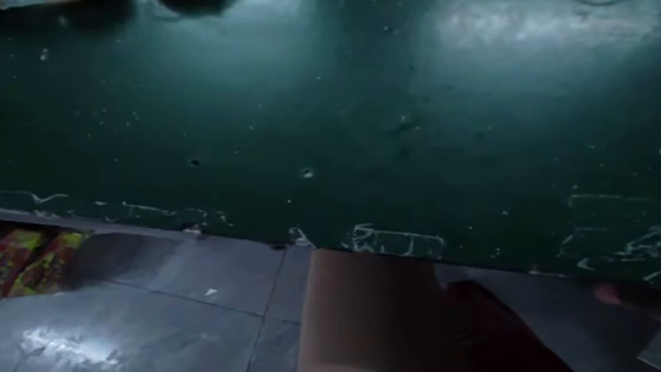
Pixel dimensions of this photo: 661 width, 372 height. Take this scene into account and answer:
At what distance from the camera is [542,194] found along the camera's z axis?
0.685ft

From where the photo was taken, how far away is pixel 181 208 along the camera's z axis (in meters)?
0.239

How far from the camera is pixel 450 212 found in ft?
0.702

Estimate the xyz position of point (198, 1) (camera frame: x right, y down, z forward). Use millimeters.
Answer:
(-108, -197, 317)

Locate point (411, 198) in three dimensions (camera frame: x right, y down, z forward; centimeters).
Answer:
(4.5, 1.0, 22.0)

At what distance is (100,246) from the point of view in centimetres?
110.8

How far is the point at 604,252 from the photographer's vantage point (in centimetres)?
19.5

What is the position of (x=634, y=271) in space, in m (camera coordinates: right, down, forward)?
(0.145, 0.055, 0.191)

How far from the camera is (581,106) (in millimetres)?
220

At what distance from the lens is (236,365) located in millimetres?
907

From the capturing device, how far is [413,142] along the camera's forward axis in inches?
9.05

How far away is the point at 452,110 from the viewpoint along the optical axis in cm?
23.1
